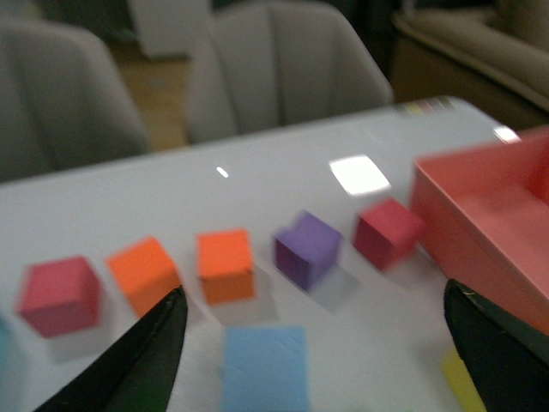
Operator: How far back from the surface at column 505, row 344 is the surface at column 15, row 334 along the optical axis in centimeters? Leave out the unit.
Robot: 28.6
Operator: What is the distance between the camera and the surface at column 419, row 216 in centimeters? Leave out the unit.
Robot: 44.2
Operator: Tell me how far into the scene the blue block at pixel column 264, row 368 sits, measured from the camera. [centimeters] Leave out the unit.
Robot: 27.8
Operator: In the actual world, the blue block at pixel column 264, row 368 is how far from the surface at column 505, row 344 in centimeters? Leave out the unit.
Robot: 23.2
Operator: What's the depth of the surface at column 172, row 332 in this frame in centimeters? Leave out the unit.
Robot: 8.9
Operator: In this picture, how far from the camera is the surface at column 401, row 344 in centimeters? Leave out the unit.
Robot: 35.8
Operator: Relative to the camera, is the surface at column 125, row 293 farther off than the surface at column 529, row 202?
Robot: no
